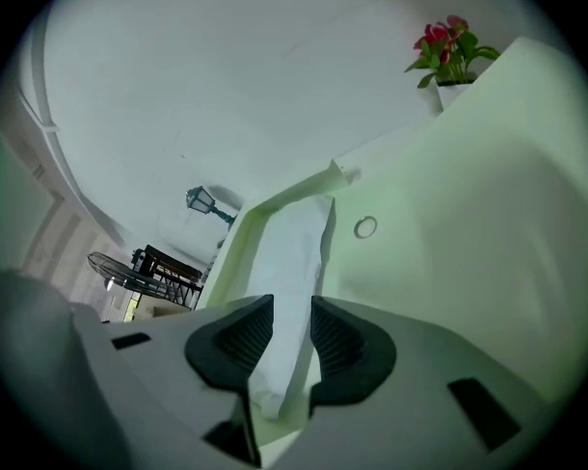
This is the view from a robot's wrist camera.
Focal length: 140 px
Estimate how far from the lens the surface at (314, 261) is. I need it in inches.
Looks like 6.8 in.
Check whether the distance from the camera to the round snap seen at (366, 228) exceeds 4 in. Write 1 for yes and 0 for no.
1
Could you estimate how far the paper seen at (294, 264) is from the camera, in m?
Maybe 0.191 m.
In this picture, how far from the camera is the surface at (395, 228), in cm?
Approximately 12.9 cm.
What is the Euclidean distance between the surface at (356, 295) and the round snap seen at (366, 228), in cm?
roughly 7.3 cm
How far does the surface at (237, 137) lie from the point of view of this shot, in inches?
The surface at (237, 137) sits about 10.3 in away.
